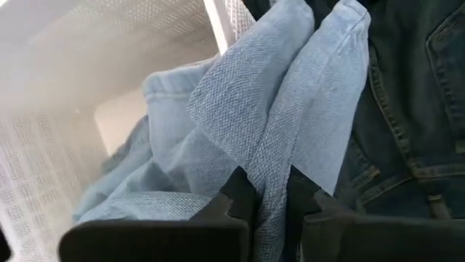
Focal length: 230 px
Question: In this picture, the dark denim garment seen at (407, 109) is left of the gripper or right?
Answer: right

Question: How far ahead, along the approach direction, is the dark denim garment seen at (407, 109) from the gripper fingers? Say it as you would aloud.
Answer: one hundred eighty-three millimetres

